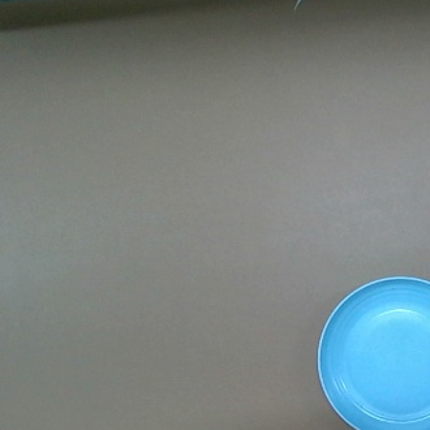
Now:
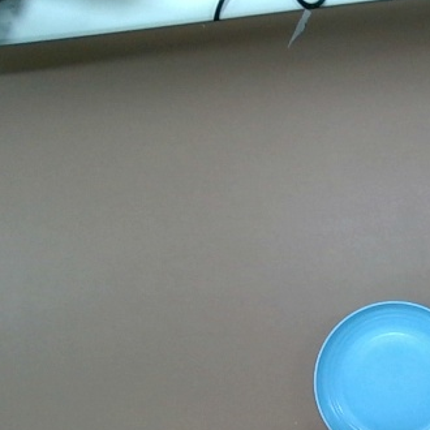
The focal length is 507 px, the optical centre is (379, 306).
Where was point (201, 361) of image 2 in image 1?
[201, 336]
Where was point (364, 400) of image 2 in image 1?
[369, 378]
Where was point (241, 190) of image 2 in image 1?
[244, 160]
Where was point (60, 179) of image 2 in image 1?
[55, 144]
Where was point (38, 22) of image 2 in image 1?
out of view
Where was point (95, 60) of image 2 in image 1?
[91, 19]
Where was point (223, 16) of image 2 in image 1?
out of view
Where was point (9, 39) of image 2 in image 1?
out of view
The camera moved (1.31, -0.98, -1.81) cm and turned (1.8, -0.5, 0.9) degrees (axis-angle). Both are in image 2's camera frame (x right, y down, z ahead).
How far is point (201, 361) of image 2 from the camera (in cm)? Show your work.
Match in image 1: (201, 336)
Lens distortion: small
Corrected for the turn = (201, 336) rotated by (-1.8, 0.5, -0.9) degrees = (206, 355)
Shift in y = 355 - 361 = -6 px, too small to triangulate
Estimated depth ≈ 64.7 cm
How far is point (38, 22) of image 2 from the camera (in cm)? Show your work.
Match in image 1: out of view, so can't triangulate
Estimated depth ≈ 65.6 cm
